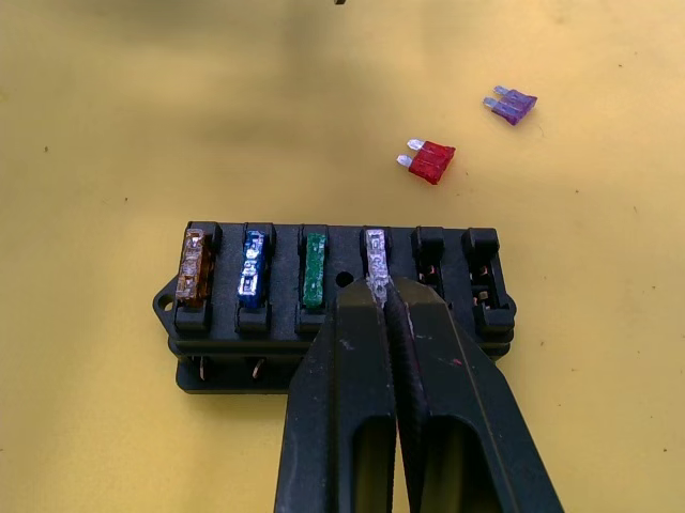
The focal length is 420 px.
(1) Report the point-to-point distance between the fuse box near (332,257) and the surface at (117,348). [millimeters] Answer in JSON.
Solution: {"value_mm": 68}
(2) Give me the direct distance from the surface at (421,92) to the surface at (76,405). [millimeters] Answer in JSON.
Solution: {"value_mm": 163}
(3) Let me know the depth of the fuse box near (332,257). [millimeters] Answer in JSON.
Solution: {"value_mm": 118}
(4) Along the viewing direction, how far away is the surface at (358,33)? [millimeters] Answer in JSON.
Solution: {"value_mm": 189}
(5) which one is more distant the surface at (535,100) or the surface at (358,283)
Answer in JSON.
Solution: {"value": "surface at (535,100)"}
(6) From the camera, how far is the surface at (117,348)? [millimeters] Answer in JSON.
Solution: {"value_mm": 121}
